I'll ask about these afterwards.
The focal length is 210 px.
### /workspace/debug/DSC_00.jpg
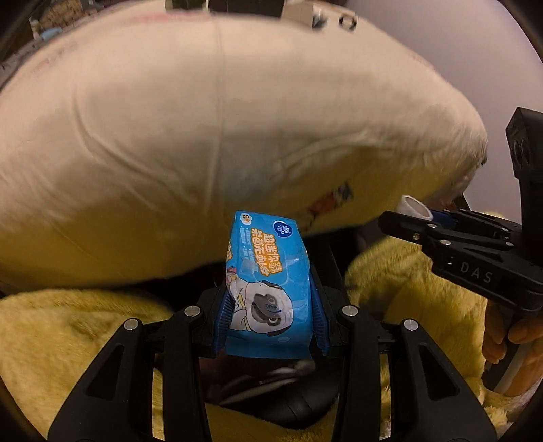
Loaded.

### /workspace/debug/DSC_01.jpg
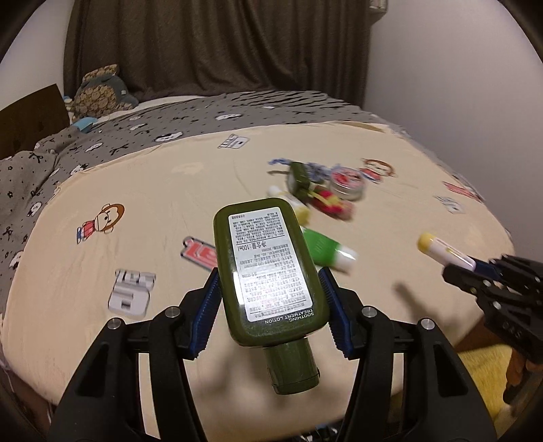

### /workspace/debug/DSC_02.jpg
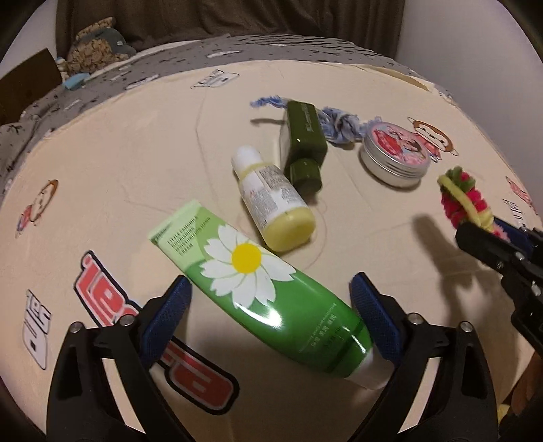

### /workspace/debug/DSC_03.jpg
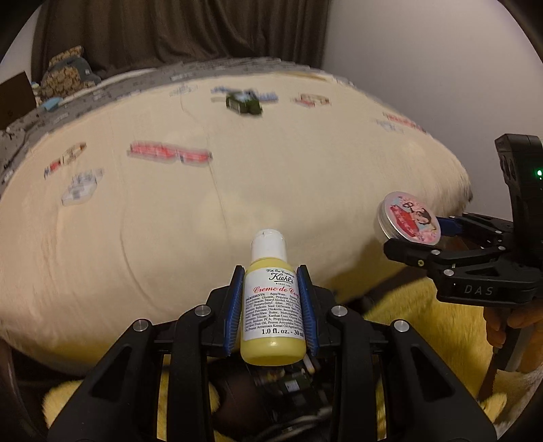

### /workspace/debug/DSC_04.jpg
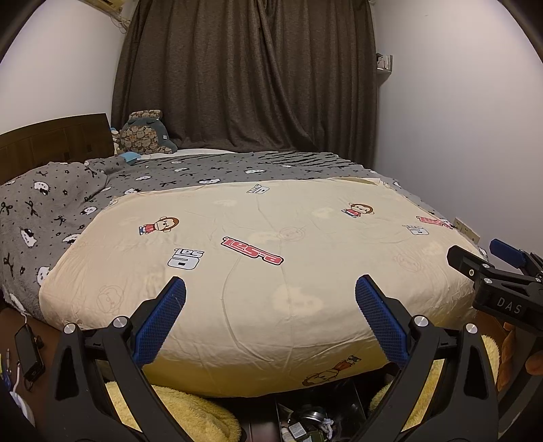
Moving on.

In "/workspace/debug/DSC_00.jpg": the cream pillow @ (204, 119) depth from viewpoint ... 10 cm
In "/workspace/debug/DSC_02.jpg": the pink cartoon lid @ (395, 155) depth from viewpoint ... 14 cm
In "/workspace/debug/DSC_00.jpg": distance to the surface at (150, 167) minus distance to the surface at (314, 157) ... -4 cm
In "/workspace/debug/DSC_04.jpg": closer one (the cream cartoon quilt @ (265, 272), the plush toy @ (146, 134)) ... The cream cartoon quilt
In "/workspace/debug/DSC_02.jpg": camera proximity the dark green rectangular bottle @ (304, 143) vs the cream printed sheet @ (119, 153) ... The dark green rectangular bottle
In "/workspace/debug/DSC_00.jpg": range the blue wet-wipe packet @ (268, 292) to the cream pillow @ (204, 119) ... 9 cm
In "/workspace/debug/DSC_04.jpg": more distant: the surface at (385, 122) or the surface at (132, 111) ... The surface at (385, 122)
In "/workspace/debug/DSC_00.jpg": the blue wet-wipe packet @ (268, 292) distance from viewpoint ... 9 cm
